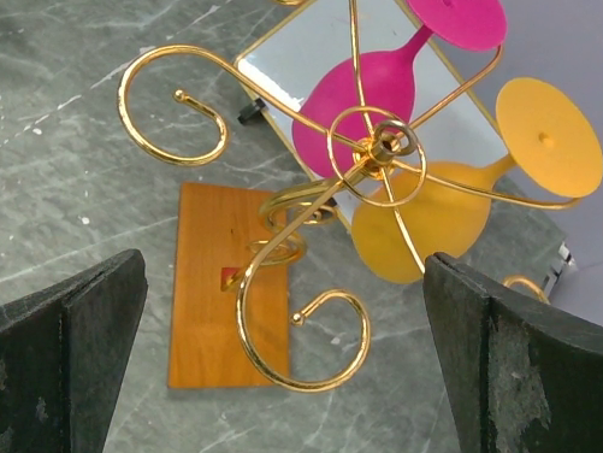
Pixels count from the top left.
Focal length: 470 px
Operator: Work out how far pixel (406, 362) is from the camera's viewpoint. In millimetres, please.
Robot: Estimated at 567 millimetres.
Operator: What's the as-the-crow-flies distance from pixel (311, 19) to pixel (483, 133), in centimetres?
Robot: Close to 24.5 centimetres.
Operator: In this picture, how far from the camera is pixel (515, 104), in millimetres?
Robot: It's about 259 millimetres away.
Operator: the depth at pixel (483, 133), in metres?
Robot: It's roughly 0.545 metres from the lens.
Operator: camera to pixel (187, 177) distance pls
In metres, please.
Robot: Depth: 0.539 metres.
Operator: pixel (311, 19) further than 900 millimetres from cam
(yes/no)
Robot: no
